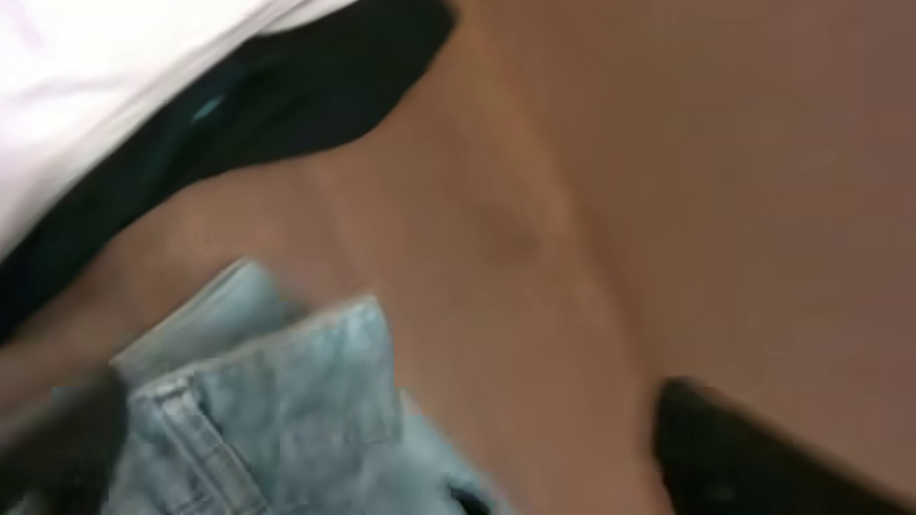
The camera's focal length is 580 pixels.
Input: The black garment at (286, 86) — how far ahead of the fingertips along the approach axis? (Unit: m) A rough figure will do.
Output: It's 0.20 m.
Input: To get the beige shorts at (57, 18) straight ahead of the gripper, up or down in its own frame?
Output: Move up.
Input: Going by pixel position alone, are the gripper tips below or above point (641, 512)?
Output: The gripper tips appear above point (641, 512) in the picture.
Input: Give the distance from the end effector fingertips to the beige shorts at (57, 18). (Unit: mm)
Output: 181 mm away.
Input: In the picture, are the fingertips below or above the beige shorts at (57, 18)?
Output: In the picture, the fingertips are below the beige shorts at (57, 18).
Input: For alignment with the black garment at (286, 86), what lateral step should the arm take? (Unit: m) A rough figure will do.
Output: Just about 0.05 m left.
